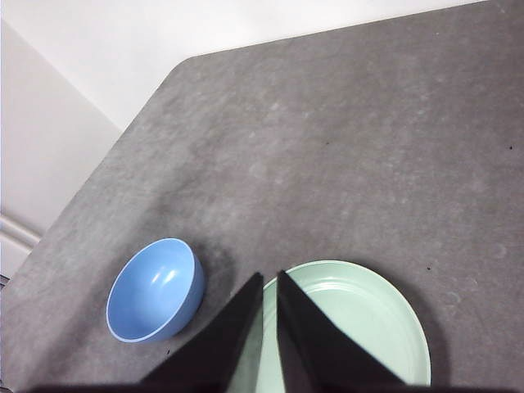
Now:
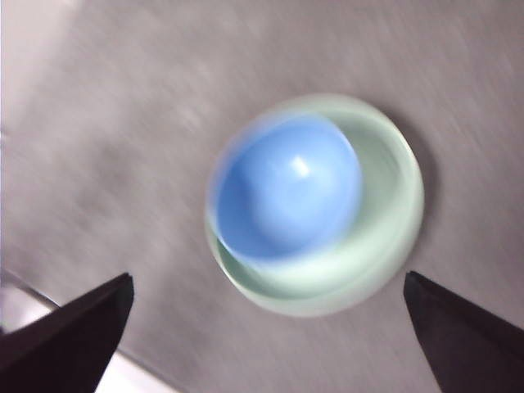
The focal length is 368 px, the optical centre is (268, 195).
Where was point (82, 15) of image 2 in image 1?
[146, 161]
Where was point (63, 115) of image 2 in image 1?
[111, 245]
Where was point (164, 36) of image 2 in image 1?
[213, 191]
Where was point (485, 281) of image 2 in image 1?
out of view
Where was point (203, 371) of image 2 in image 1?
out of view
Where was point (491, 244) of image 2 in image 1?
out of view
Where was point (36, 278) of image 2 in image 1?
out of view
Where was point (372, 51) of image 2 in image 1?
[394, 236]
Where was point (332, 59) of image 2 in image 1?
[358, 236]
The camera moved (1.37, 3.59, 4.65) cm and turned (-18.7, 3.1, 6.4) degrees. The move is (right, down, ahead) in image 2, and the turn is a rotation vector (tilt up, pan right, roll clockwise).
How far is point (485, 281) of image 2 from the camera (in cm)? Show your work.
Match in image 1: out of view, so can't triangulate
Depth ≈ 26.2 cm
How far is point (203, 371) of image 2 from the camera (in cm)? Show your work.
Match in image 1: out of view, so can't triangulate
Depth ≈ 34.7 cm
